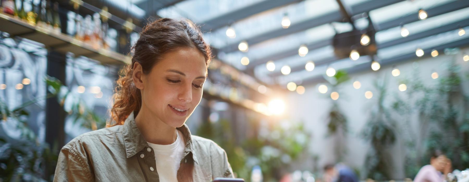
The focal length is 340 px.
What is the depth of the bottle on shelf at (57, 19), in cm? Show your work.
Opposite edges: (56, 2), (57, 32)
Actual size ≈ 30.4 cm
Size in pixels = √((57 - 56)² + (32 - 2)²) = 30 px
Distance from the camera = focal length × actual size / size in pixels = 340 × 30.4 / 30 = 344.5 cm
